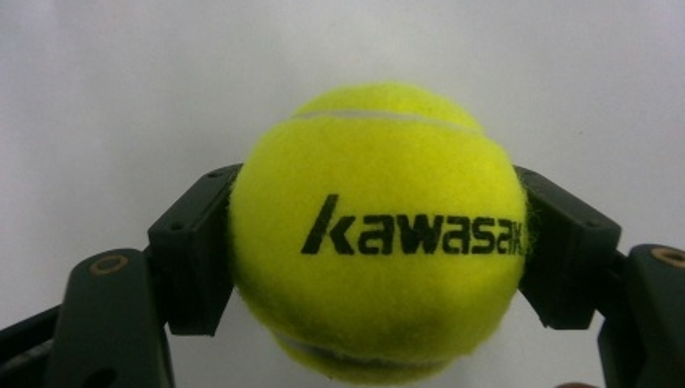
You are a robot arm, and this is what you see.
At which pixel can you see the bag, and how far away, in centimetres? not in this picture
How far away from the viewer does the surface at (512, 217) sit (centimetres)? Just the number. 7.1
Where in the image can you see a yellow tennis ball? (375, 235)
